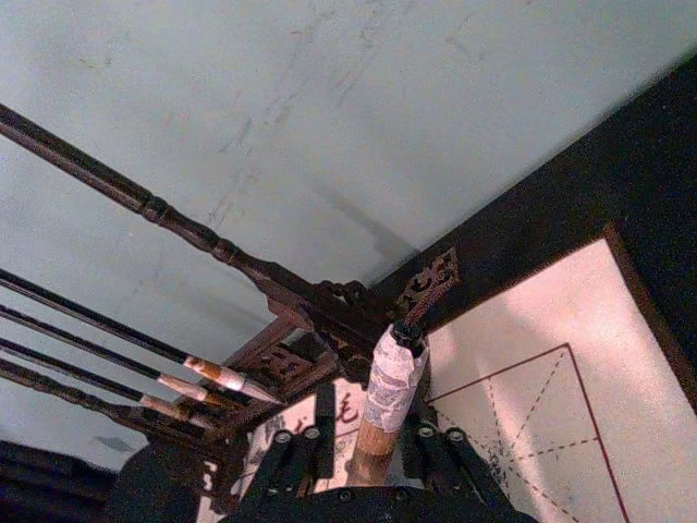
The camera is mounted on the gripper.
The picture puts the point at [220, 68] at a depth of 0.29 m.
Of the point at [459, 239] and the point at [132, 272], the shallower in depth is the point at [459, 239].
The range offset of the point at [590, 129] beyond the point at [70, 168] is 0.10 m.
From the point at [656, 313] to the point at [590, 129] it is 0.16 m.
